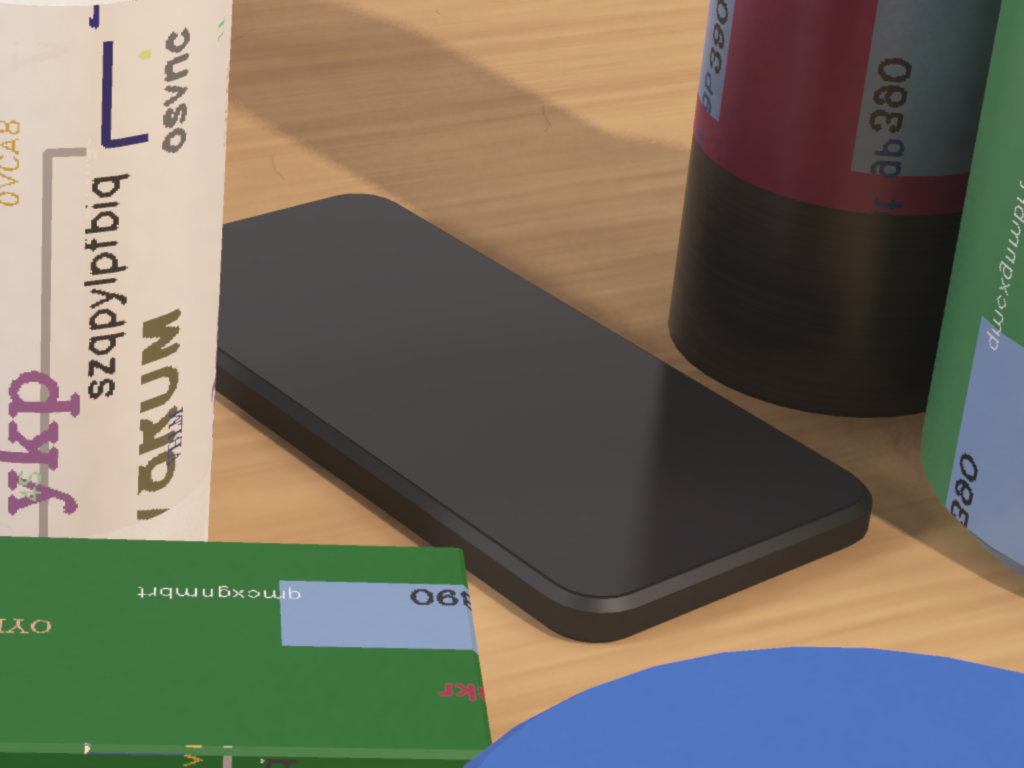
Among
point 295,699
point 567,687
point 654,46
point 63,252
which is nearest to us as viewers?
point 295,699

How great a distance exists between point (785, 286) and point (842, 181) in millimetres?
23

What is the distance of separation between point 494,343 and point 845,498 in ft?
0.241

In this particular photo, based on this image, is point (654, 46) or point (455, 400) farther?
point (654, 46)

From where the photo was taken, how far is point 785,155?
1.539 ft

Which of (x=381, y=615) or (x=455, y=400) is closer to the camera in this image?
(x=381, y=615)

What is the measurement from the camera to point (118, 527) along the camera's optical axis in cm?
40.3

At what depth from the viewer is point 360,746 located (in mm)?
316

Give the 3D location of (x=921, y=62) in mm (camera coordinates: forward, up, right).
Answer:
(456, 54, 69)

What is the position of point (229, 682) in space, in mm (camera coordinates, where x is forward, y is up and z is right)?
(325, -36, -34)

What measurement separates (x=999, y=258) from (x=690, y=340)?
0.280 ft

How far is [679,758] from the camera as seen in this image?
20.5 centimetres

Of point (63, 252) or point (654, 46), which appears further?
point (654, 46)

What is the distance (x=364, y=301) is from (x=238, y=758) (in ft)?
0.616

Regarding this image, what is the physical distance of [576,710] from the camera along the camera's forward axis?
20.9cm

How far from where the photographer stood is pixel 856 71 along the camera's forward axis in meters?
0.457

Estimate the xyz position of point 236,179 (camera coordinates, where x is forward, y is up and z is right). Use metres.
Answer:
(0.555, 0.042, -0.056)

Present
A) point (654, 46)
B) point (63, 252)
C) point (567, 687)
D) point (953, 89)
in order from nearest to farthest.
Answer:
point (63, 252) → point (567, 687) → point (953, 89) → point (654, 46)

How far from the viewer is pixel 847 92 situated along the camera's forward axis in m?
0.460

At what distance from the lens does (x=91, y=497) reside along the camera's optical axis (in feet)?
1.307

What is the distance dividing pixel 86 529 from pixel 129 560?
5.5cm

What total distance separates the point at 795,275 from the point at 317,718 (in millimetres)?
182

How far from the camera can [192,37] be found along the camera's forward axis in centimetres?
37.6
